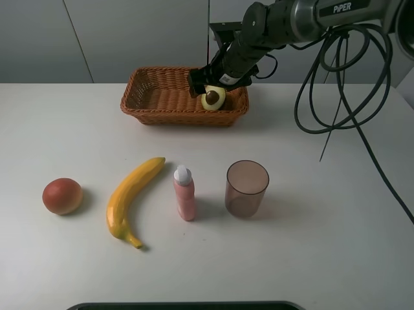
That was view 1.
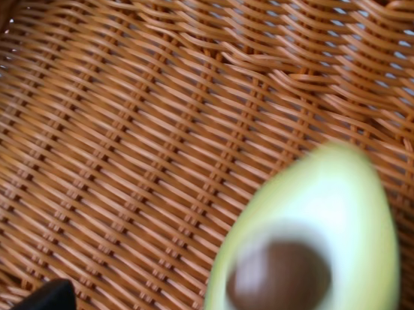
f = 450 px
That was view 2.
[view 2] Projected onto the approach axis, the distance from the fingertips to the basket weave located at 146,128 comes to 93 mm.
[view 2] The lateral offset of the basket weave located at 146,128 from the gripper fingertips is 43 mm to the left.
